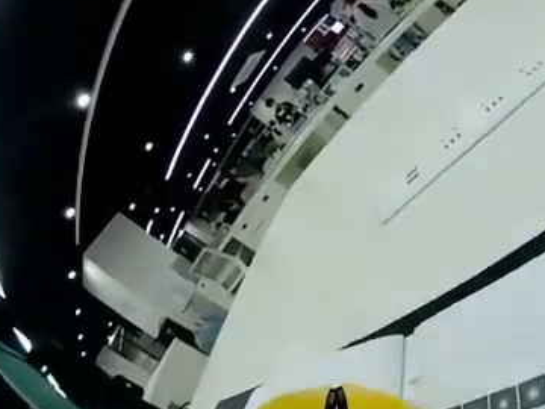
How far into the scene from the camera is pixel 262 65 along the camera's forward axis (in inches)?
226.70

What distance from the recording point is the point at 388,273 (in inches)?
8.40

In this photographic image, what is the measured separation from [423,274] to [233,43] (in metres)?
5.20

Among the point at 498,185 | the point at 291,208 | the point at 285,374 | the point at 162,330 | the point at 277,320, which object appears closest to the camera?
the point at 498,185

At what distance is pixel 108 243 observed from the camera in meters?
4.34

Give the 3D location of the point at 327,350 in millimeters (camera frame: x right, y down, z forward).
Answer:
(39, 108, 217)

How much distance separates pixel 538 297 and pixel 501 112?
0.18m

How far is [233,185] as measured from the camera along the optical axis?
5045 mm

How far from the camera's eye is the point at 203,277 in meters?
3.34

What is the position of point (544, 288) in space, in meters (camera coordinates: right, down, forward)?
(0.099, 0.028, 0.084)

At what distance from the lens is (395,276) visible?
0.20 metres

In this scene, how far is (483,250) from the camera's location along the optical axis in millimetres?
138

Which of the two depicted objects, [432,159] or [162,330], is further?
[162,330]

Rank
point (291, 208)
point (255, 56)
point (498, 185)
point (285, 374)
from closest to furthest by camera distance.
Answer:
point (498, 185) < point (285, 374) < point (291, 208) < point (255, 56)

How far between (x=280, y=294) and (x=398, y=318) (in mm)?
274

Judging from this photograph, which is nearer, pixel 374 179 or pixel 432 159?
pixel 432 159

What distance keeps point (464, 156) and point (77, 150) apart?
3.89m

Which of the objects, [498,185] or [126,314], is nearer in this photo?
[498,185]

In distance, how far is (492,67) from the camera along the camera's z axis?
260 mm

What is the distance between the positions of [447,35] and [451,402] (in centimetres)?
69.8

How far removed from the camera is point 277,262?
566 millimetres

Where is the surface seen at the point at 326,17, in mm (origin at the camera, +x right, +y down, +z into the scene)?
(691, -2959, 4366)

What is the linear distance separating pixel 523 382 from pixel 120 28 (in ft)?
10.03
